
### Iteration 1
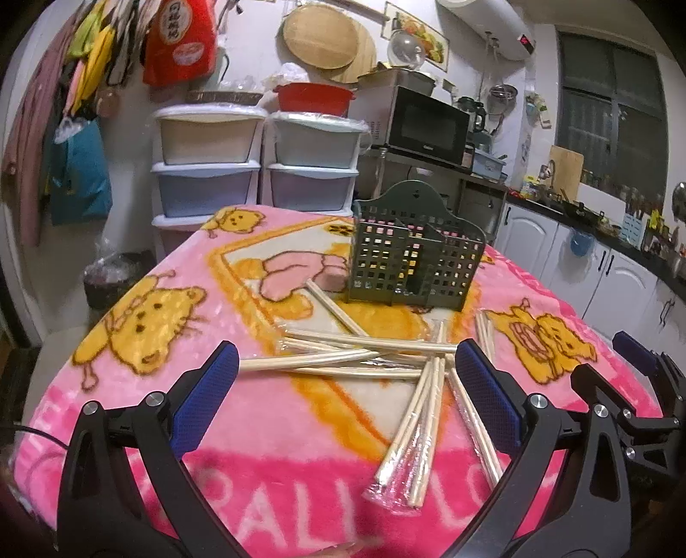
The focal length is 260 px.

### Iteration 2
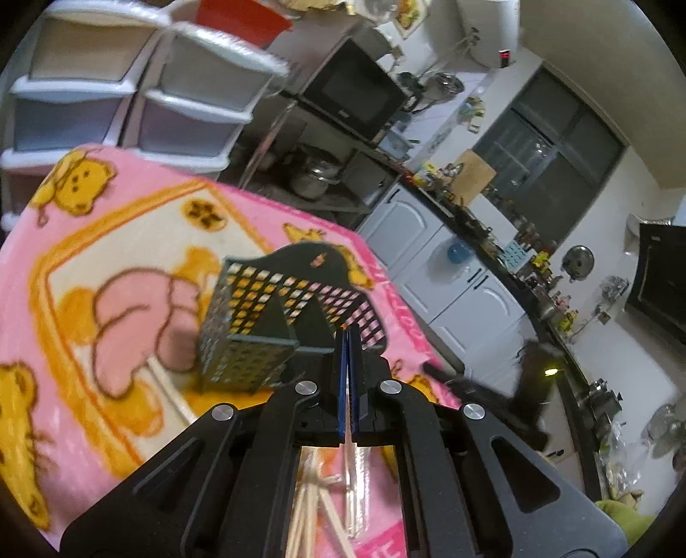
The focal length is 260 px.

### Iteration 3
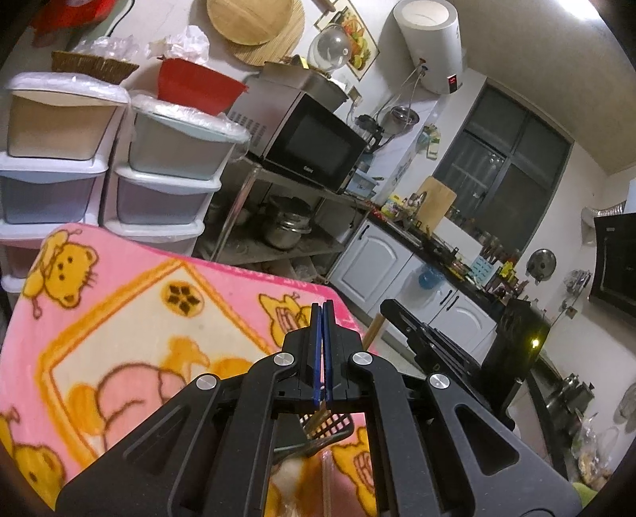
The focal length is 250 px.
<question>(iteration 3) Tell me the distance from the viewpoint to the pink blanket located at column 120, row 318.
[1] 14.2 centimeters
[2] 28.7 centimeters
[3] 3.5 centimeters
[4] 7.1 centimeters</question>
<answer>2</answer>
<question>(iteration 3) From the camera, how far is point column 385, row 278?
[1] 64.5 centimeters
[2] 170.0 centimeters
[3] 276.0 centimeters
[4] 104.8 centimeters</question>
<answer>2</answer>
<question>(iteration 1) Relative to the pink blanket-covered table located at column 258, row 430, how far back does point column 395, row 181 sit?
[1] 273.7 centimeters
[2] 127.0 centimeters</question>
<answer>2</answer>
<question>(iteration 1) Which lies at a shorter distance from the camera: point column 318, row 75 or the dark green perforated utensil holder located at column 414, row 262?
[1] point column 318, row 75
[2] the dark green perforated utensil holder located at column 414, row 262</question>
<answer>2</answer>
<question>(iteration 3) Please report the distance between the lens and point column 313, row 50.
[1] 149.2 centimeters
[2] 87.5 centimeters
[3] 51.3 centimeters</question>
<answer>2</answer>
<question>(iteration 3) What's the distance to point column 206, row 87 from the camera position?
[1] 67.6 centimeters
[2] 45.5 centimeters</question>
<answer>2</answer>
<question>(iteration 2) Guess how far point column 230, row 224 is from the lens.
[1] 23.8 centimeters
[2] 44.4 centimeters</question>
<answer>2</answer>
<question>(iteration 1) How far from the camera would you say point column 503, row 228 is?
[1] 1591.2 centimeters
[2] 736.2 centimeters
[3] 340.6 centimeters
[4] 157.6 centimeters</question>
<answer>4</answer>
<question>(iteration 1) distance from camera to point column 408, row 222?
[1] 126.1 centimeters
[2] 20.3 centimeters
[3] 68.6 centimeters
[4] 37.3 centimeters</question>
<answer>4</answer>
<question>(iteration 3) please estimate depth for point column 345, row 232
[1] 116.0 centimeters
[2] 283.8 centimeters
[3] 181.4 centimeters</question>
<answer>3</answer>
